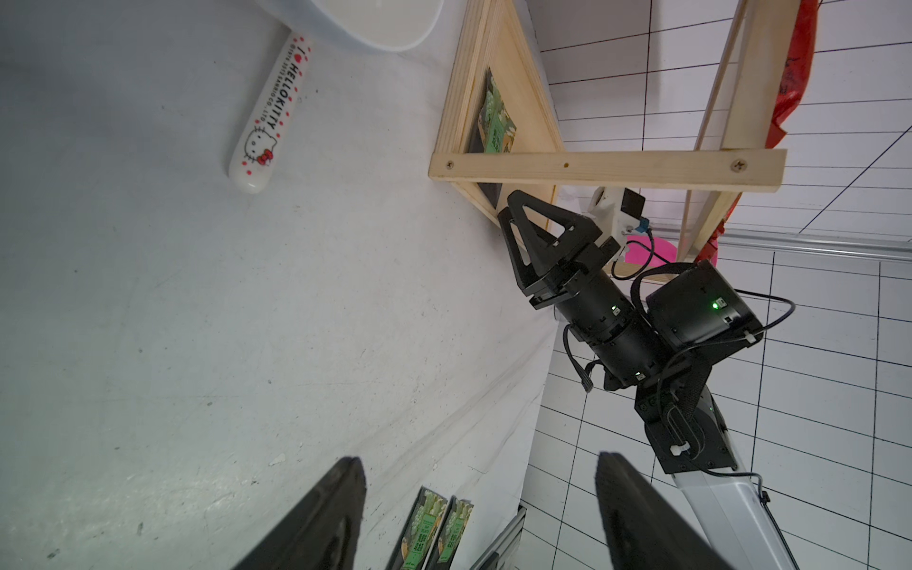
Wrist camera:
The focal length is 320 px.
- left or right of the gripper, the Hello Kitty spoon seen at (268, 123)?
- Left
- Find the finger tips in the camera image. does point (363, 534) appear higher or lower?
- Lower
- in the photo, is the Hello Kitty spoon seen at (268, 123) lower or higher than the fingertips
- Higher
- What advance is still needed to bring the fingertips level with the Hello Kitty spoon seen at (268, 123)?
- 11.1 centimetres
